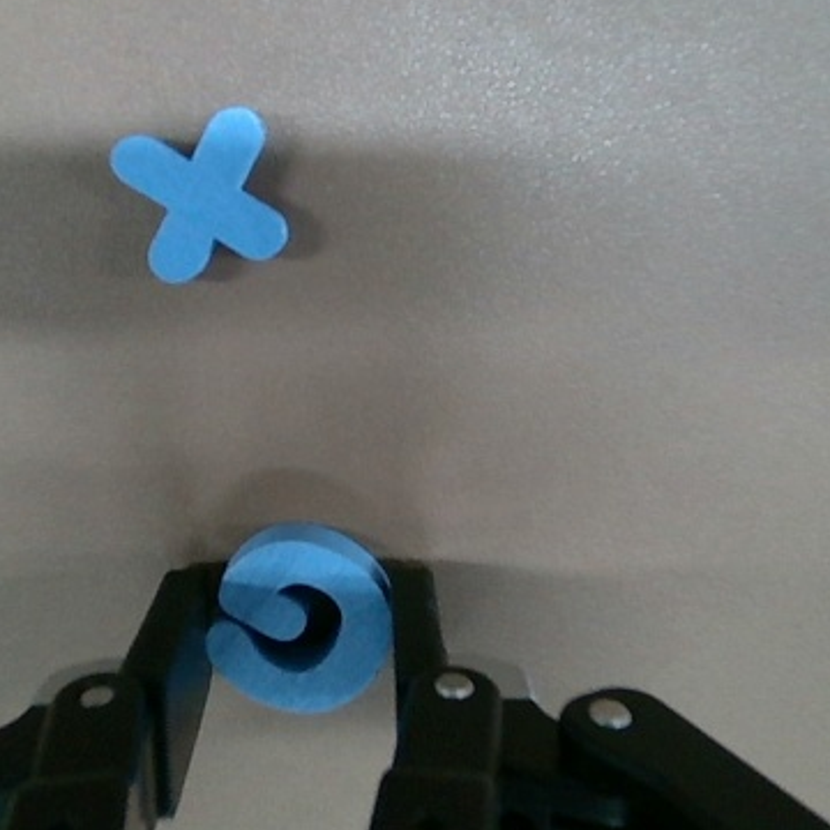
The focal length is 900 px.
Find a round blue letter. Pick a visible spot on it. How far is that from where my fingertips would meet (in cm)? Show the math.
Where the fingertips would meet: pixel (296, 623), depth ≈ 16.4 cm
Round blue letter: pixel (298, 619), depth ≈ 15.0 cm
Ahead = object depth - fingertip depth = 15.0 - 16.4 = -1.4 cm
Right of the fingertips ≈ 0.1 cm
Down from the fingertips ≈ -0.6 cm
Distance = √(ahead² + right² + down²) = √((-1.4)² + 0.1² + (-0.6)²) = 1.5 cm
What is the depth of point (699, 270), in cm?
14.9
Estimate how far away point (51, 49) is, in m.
0.14
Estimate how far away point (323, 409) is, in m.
0.15
